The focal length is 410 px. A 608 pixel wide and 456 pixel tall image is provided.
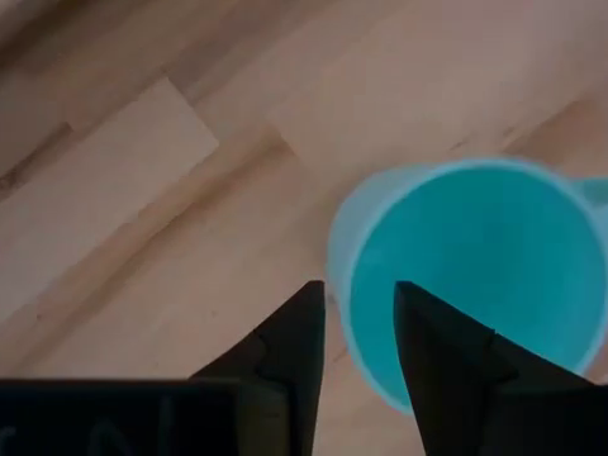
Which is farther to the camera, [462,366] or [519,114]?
[519,114]

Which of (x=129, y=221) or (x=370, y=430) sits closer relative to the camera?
(x=129, y=221)

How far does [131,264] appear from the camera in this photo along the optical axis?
20.8 centimetres

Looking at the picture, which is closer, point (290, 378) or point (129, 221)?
point (290, 378)

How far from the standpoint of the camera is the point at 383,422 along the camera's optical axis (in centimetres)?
22.8

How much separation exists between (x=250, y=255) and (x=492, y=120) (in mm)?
142

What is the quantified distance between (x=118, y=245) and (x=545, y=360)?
19.4 cm

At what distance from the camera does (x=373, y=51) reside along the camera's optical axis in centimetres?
19.8

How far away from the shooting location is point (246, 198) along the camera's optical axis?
0.21 m

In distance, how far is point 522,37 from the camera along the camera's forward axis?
201 mm

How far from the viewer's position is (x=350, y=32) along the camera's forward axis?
197 millimetres

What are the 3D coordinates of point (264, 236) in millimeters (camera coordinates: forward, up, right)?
(209, -4, -20)

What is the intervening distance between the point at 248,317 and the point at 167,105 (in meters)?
0.11

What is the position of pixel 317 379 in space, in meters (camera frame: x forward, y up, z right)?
(0.094, -0.035, 0.003)

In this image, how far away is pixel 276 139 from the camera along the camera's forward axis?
202mm

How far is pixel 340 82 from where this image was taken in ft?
0.66
